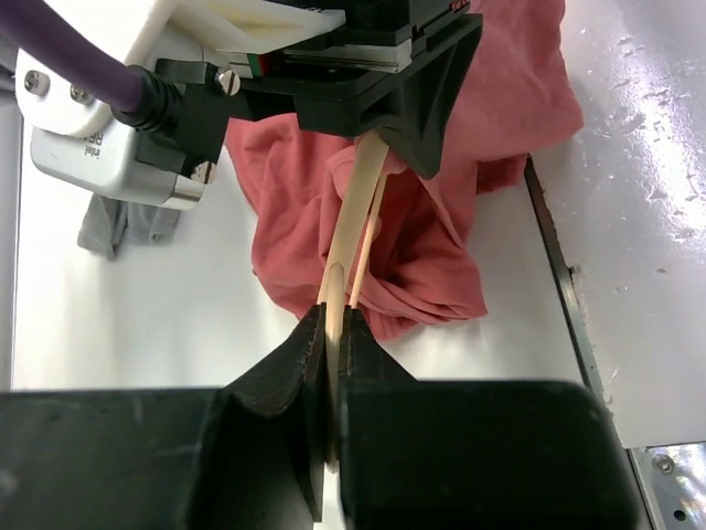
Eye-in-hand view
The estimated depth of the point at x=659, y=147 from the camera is 0.30 m.
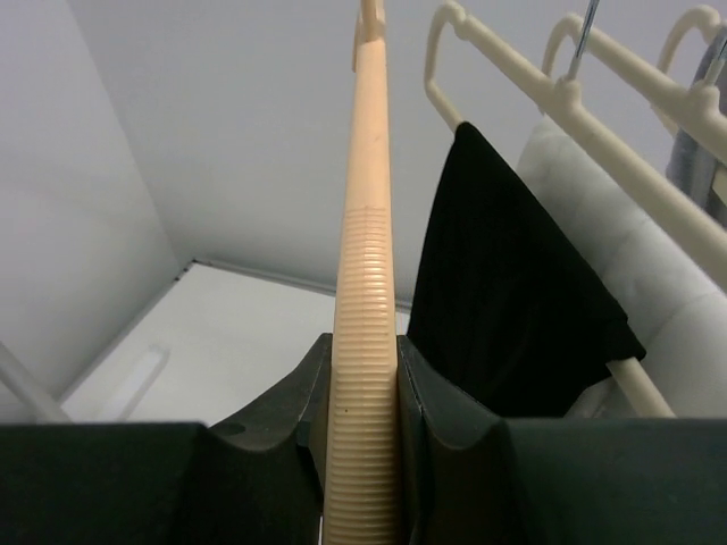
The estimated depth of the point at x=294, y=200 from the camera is 0.80 m.
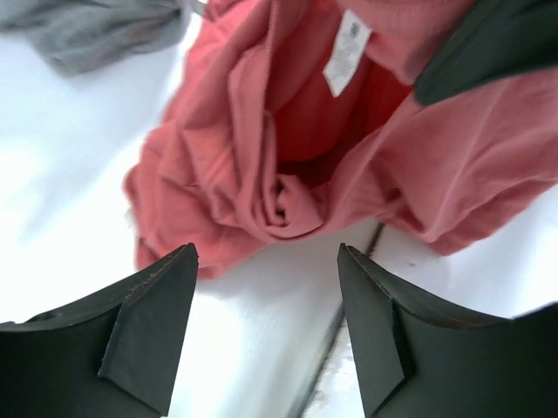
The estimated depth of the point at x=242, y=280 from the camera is 0.33 m.
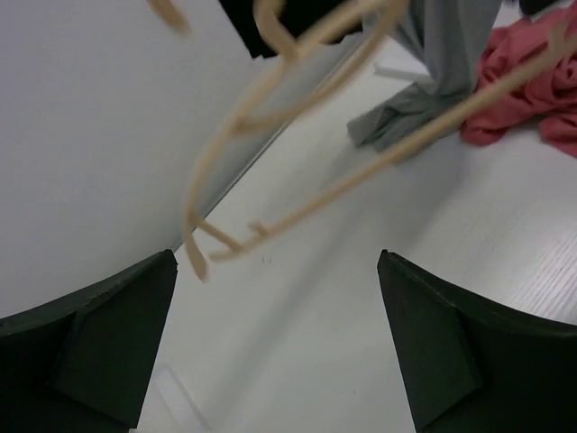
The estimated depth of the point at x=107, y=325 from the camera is 0.10 m.
